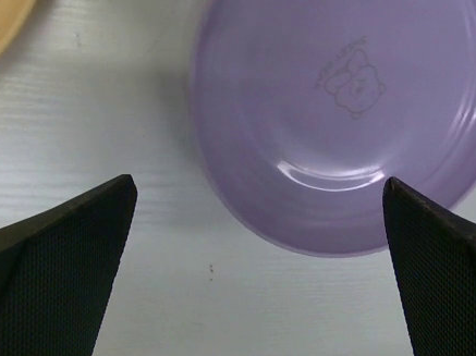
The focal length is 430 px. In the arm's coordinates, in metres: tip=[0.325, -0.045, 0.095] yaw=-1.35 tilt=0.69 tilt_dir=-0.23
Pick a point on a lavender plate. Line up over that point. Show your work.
Lavender plate: pixel (358, 54)
Going straight down, the gripper lands at: (212, 129)
Offset right in the image ≈ 0.085 m
Offset up in the image ≈ 0.035 m
Image right, in the arm's axes = (cos(yaw), sin(yaw)) = (cos(-1.35), sin(-1.35)) = (0.219, -0.976)
Image up, in the arm's axes = (-sin(yaw), cos(yaw)) = (0.976, 0.219)
Move = offset right × image right + offset up × image up = 0.085 × (0.219, -0.976) + 0.035 × (0.976, 0.219) = (0.053, -0.075) m
New position = tip + move = (0.325, -0.045) + (0.053, -0.075) = (0.378, -0.120) m
Distance to move = √(0.053² + (-0.075)²) = 0.092 m
Lined up before moving (within 0.02 m)? 0.092 ≥ 0.02, so no
